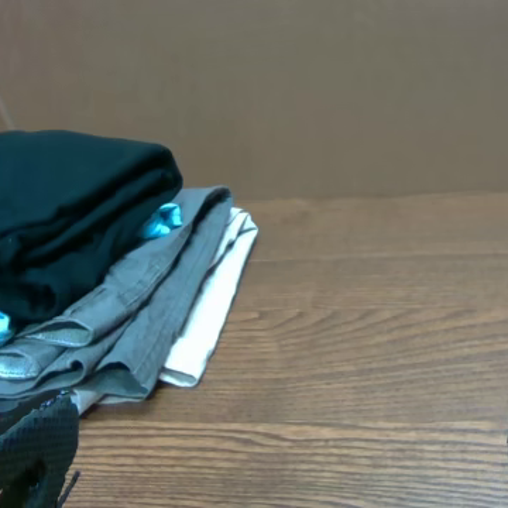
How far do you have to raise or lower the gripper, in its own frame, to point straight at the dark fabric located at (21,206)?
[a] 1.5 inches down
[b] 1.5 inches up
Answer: a
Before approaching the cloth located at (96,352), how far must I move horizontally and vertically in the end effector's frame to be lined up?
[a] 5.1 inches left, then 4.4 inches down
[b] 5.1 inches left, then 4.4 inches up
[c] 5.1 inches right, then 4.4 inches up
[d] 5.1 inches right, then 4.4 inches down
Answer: a
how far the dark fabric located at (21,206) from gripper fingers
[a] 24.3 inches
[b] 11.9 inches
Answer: b
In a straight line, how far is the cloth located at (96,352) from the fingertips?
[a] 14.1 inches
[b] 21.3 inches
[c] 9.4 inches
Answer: c
